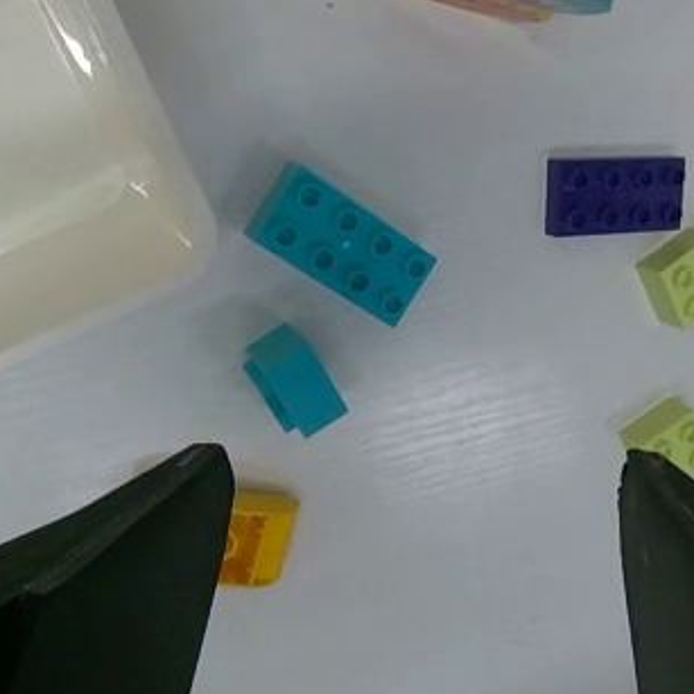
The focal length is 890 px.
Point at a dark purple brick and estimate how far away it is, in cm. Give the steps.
Position in the image: (613, 193)
Opposite edges: (614, 157), (614, 233)
Span in the image = 233 − 157 = 76 px
Real span ≈ 3.1 cm
Depth = focal length × real span ÷ span in the image = 890 × 3.1 ÷ 76 = 36.3 cm
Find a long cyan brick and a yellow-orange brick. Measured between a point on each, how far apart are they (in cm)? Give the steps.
Long cyan brick: pixel (340, 243), depth ≈ 31.9 cm
Yellow-orange brick: pixel (256, 536), depth ≈ 33.7 cm
Gap in the image plane ≈ 11.4 cm
Depth gap = 33.7 − 31.9 = 1.8 cm
Distance = √(gap in the image plane² + depth gap²) = √(11.4² + 1.8²) = 11.5 cm
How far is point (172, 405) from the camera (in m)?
0.330
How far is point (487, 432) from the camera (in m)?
0.389
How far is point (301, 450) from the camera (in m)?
0.355
